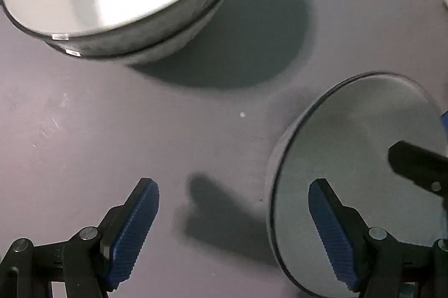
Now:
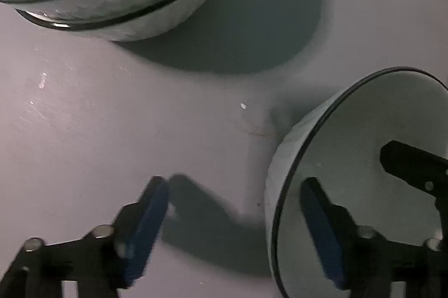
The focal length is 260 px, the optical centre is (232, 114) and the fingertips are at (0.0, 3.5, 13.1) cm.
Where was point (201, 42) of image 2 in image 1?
[202, 62]
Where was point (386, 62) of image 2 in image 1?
[364, 67]
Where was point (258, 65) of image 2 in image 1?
[253, 78]
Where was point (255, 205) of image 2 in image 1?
[257, 201]
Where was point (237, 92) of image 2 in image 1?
[236, 103]
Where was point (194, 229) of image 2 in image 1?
[202, 224]
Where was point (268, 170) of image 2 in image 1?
[266, 169]
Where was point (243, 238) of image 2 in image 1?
[246, 232]
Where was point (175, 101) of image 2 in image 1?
[182, 113]
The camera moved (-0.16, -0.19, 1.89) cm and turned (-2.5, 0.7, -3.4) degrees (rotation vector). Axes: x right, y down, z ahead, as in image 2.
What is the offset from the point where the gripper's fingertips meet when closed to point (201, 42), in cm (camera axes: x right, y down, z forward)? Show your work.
In image 1: (202, 62)
Lens distortion: small
Corrected for the turn = (202, 62) rotated by (2.5, -0.7, 3.4) degrees = (202, 48)
Disparity in y = 48 − 42 = 6 px, too small to triangulate
Depth by eye ≈ 12.2 cm
Right of the camera = (x − centre x) × depth ÷ focal length = (201 − 232) × 12.2 ÷ 260 = -1.5 cm
Down from the camera = (y − centre y) × depth ÷ focal length = (42 − 114) × 12.2 ÷ 260 = -3.4 cm
From the fingertips = (right, down, depth) − fingertips = (-1.5, -3.4, 12.2) − (0.0, 3.5, 13.1) = (-1.5, -6.9, -0.9) cm
Between the fingers? no
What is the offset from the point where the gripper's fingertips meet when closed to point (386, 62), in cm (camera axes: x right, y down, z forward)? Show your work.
In image 1: (364, 67)
Lens distortion: too large to triangulate
Depth by eye ≈ 13.8 cm
Right of the camera ≈ 9.5 cm
Down from the camera ≈ -3.2 cm
From the fingertips = (right, down, depth) − fingertips = (9.5, -3.2, 13.8) − (0.0, 3.5, 13.1) = (9.5, -6.7, 0.7) cm
Between the fingers? no
